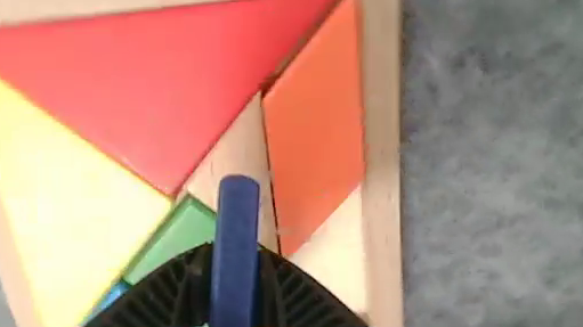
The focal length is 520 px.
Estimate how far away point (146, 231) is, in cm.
15.2
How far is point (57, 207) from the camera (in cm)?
15.2
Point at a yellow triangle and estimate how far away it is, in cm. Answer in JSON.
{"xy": [53, 202], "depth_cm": 15.1}
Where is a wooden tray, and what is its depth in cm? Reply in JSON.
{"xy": [383, 79], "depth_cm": 13.3}
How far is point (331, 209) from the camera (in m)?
0.146
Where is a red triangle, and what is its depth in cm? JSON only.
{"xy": [154, 79], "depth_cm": 13.5}
